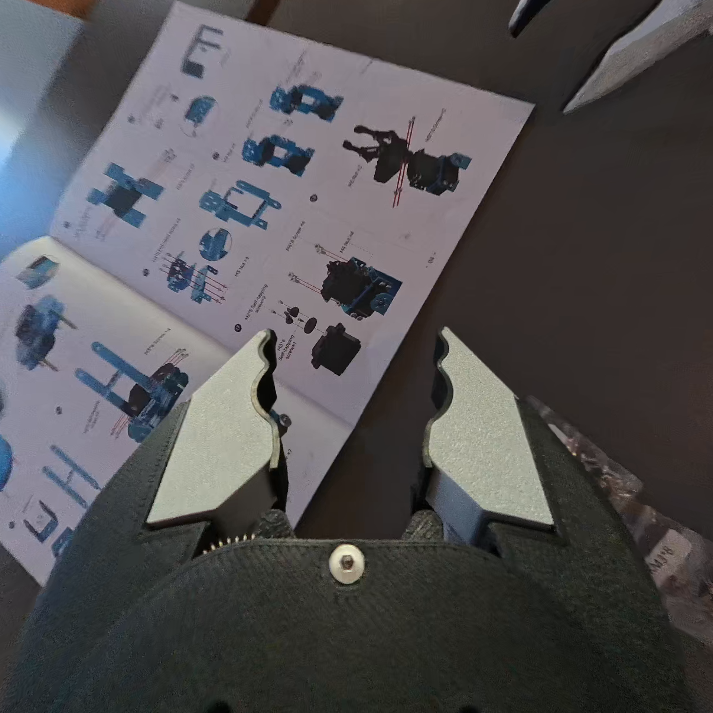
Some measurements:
Estimate depth: point (453,229).
A) 9.0cm B) 17.1cm C) 32.5cm D) 61.6cm
B
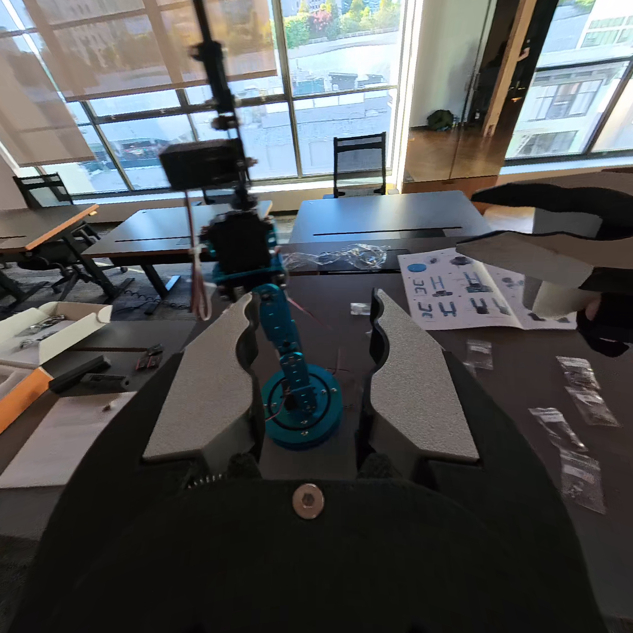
Estimate depth: point (430,147).
A) 2091.6cm B) 259.3cm C) 520.0cm D) 1042.9cm
B
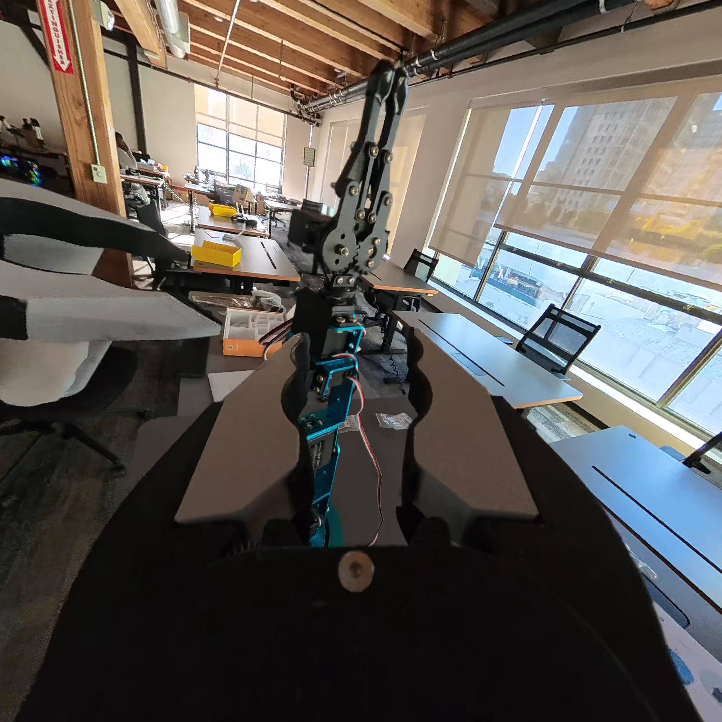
Estimate depth: point (326,273).
A) 10.4cm B) 5.9cm C) 18.1cm D) 31.7cm
C
